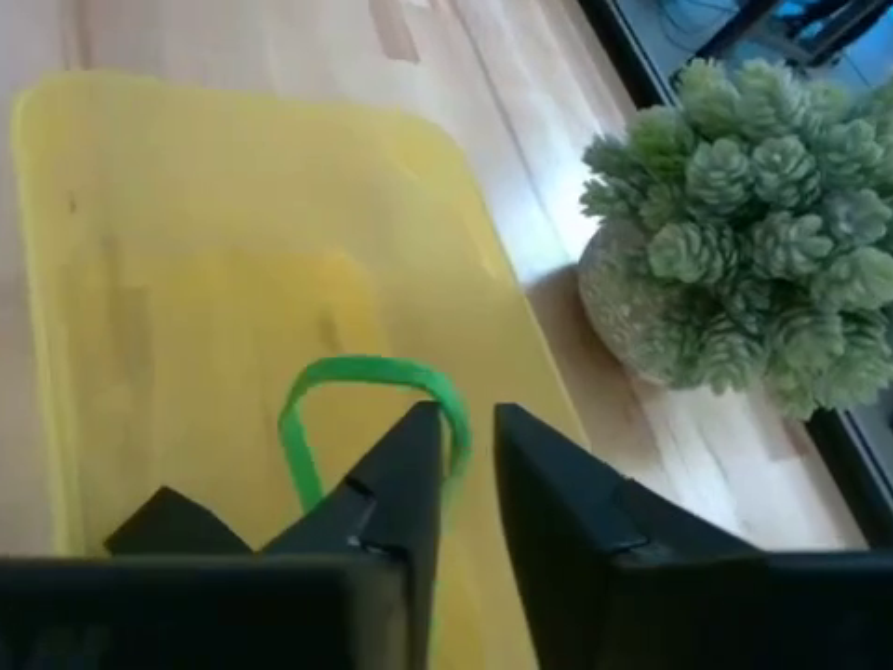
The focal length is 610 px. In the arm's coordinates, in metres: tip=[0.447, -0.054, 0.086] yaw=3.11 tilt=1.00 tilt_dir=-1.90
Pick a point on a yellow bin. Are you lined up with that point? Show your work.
Yellow bin: at (263, 235)
Going straight down, the gripper lands at: (323, 553)
Error right in the image ≈ -0.036 m
Error up in the image ≈ 0.102 m
Image right, in the arm's axes = (cos(yaw), sin(yaw)) = (cos(3.11), sin(3.11)) = (-1.000, 0.032)
Image up, in the arm's axes = (-sin(yaw), cos(yaw)) = (-0.032, -1.000)
Move = error right × image right + error up × image up = -0.036 × (-1.000, 0.032) + 0.102 × (-0.032, -1.000) = (0.033, -0.103) m
Target = tip + move = (0.447, -0.054) + (0.033, -0.103) = (0.480, -0.157) m
Distance to move = √(0.033² + (-0.103)²) = 0.108 m
Lined up (within 0.02 m)? 0.108 ≥ 0.02, so no
